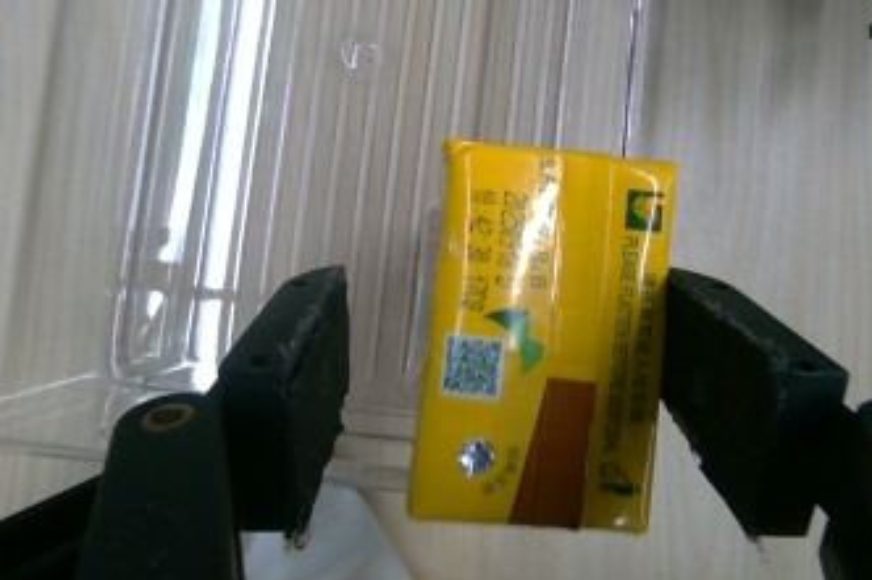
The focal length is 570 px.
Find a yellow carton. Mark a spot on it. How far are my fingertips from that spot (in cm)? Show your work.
Where the fingertips would meet: pixel (500, 310), depth ≈ 11.4 cm
Yellow carton: pixel (542, 371), depth ≈ 9.5 cm
Forward = object depth - fingertip depth = 9.5 - 11.4 = -1.9 cm
Right of the fingertips ≈ 0.5 cm
Down from the fingertips ≈ 0.9 cm
Straight-line distance = √(forward² + right² + down²) = √((-1.9)² + 0.5² + 0.9²) = 2.2 cm
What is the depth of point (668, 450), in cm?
20.9
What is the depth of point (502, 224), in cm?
9.5
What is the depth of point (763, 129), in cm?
21.8
